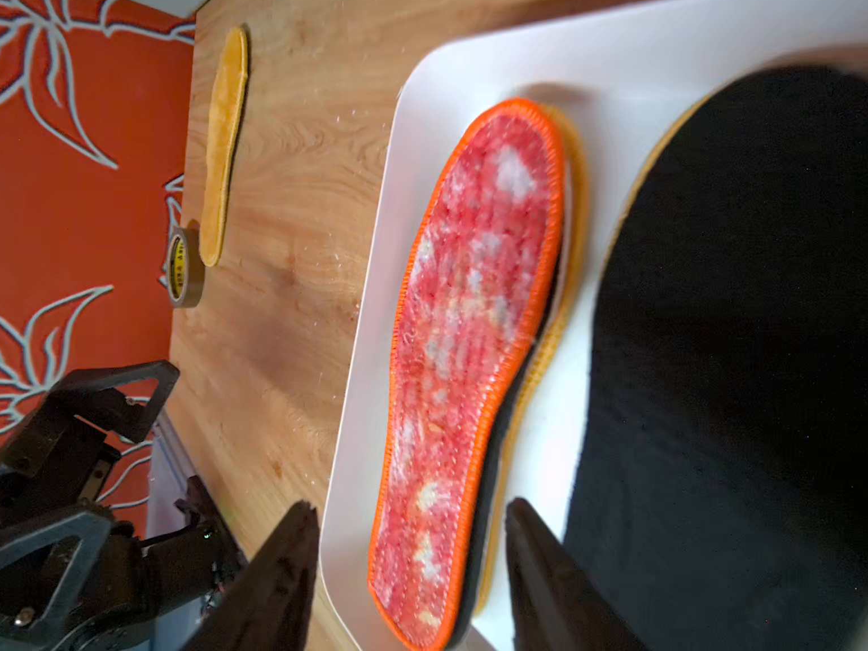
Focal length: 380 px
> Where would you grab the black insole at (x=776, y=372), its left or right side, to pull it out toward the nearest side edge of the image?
right
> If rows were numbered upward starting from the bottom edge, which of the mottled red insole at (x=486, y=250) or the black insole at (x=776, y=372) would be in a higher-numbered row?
the mottled red insole
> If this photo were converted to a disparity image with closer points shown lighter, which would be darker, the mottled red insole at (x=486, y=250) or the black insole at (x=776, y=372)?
the mottled red insole
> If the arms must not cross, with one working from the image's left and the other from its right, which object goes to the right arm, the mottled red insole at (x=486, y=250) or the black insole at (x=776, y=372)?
the black insole
